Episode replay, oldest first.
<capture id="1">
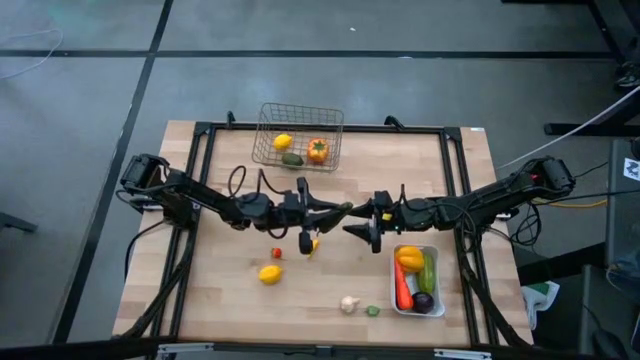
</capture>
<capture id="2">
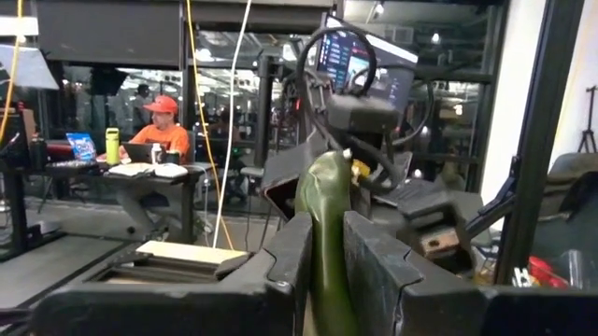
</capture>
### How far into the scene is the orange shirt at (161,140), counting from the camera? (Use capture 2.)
2.1 metres

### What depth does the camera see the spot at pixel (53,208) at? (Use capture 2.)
3.3 metres

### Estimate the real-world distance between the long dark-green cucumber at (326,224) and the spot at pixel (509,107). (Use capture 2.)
3.3 metres

